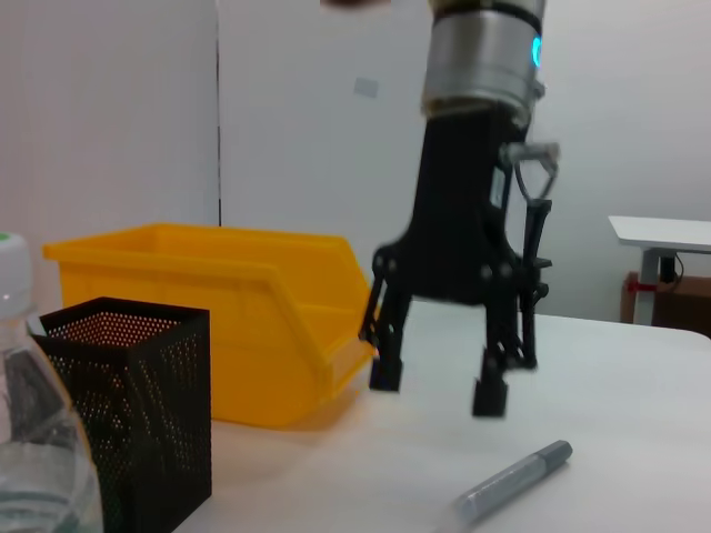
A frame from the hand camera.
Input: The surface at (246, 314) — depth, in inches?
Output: 17.7 inches.
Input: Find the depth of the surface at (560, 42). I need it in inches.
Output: 96.0 inches.
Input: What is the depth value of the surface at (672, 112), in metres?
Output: 2.392 metres.
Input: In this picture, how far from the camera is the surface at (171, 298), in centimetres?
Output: 46.8 centimetres.
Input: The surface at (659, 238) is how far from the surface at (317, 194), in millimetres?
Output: 1407 millimetres.
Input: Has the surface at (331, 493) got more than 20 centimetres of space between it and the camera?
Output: Yep.
